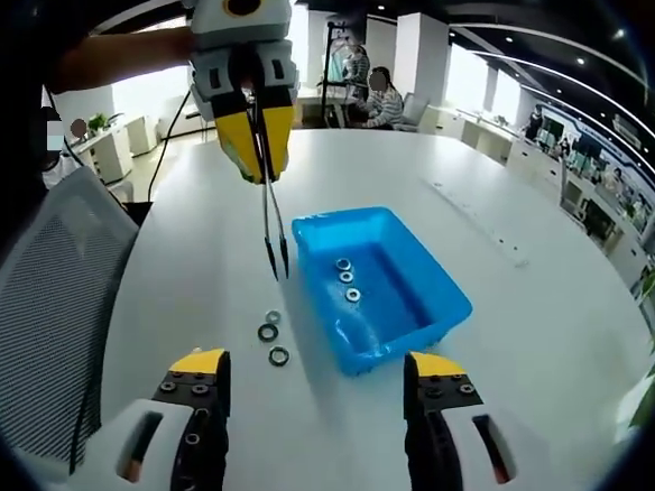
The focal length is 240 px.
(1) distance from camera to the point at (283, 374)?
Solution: About 17.4 cm.
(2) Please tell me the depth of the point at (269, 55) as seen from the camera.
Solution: About 13.5 cm.
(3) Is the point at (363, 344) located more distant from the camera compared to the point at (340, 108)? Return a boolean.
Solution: False
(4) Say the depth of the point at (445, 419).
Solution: About 7.1 cm.
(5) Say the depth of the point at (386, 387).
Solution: About 17.0 cm.
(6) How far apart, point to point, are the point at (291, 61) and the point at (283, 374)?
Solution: About 25.2 cm.
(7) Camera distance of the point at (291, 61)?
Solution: About 13.9 cm.
